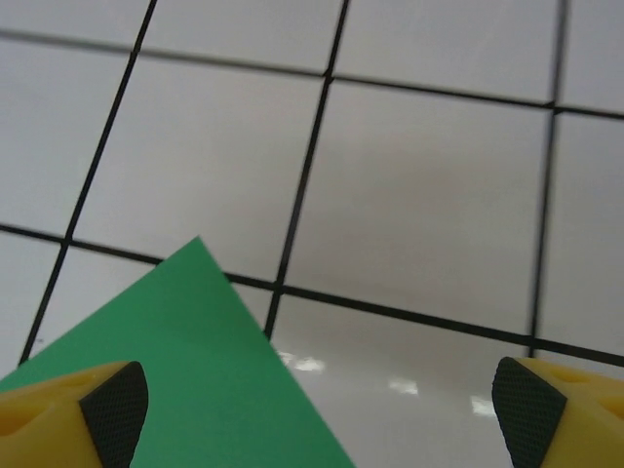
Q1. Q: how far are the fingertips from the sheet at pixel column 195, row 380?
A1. 80 mm

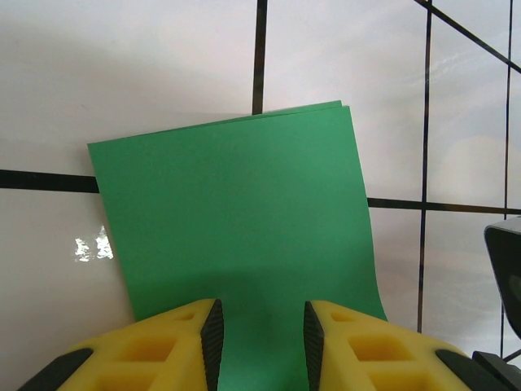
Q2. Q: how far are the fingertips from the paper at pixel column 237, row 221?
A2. 29 mm

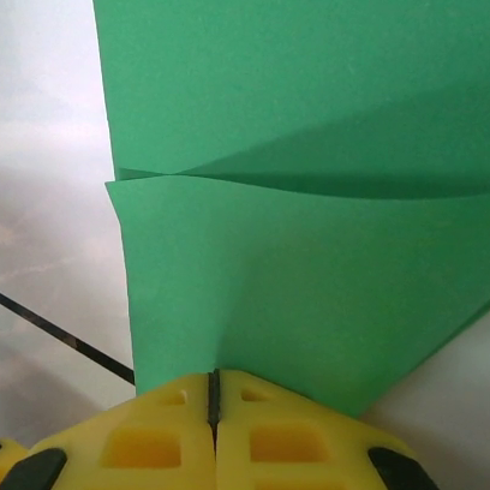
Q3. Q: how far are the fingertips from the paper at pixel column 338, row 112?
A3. 59 mm

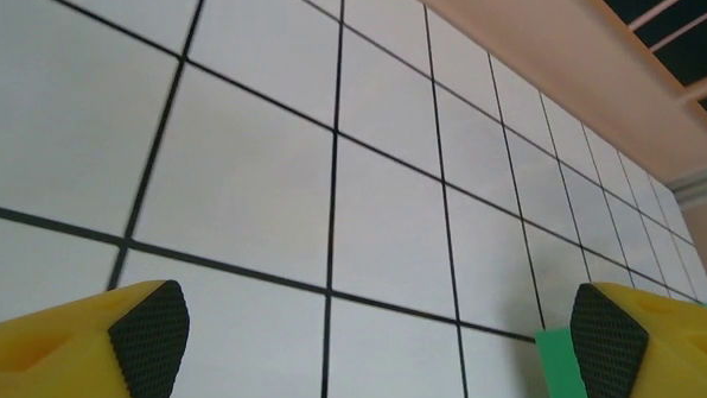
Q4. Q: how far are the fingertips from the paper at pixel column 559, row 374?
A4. 243 mm

